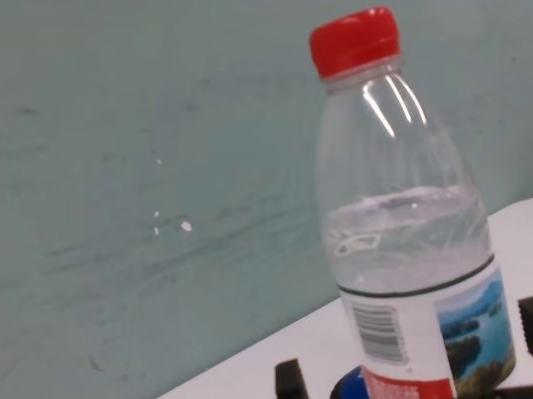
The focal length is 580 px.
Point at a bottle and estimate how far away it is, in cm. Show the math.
Pixel: (405, 233)
Edges: (322, 232), (475, 186)
Size in pixels = sqrt((475 - 322)^2 + (232 - 186)^2) = 160 px
Real size: about 6.1 cm
Depth = focal length * real size / size in pixels = 580 * 6.1 / 160 = 22.1 cm
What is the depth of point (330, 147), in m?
0.223
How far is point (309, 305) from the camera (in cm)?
56.9
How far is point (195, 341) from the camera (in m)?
0.499
